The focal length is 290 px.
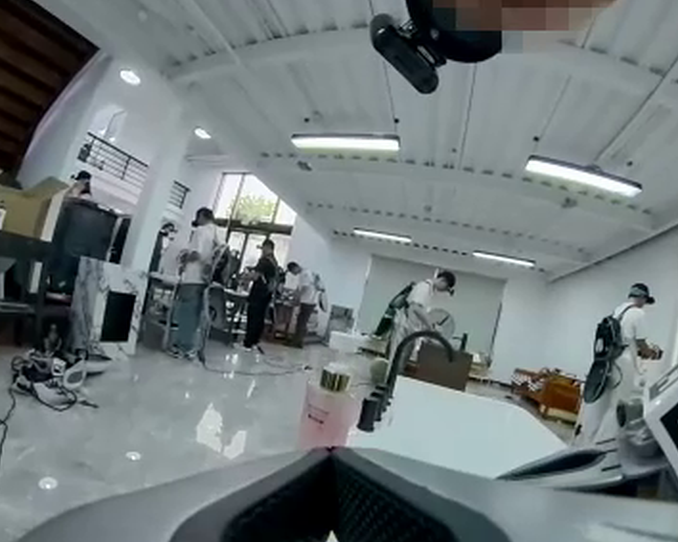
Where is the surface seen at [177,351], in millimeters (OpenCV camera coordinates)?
(-1737, 827, 2770)

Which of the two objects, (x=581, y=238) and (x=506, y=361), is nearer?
(x=581, y=238)

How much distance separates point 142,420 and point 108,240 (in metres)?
2.056

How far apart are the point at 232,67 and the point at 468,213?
12.531 feet

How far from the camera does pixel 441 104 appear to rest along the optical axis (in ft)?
8.373

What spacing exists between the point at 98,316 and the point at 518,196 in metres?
4.774

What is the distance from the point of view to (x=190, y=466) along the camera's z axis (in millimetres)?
1096

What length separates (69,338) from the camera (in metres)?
1.926

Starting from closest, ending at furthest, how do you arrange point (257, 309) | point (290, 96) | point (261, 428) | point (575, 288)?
point (261, 428)
point (290, 96)
point (257, 309)
point (575, 288)

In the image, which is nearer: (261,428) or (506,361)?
(261,428)

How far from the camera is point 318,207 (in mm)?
5016

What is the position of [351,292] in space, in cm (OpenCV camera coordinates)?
(21.3, 35.6, 492.8)

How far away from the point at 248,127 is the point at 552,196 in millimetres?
4005

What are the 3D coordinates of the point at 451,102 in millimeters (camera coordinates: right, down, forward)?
(1040, -1608, 2498)

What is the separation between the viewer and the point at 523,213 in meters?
3.943

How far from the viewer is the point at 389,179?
410.7 cm

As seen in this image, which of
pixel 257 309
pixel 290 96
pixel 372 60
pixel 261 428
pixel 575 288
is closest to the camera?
pixel 261 428

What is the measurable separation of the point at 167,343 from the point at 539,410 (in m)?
5.788

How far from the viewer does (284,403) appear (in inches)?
91.85

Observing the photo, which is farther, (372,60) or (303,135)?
(303,135)

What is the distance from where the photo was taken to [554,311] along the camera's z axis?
4.701 metres

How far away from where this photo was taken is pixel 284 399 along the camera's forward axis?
95.24 inches

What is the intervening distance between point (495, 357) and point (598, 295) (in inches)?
85.51
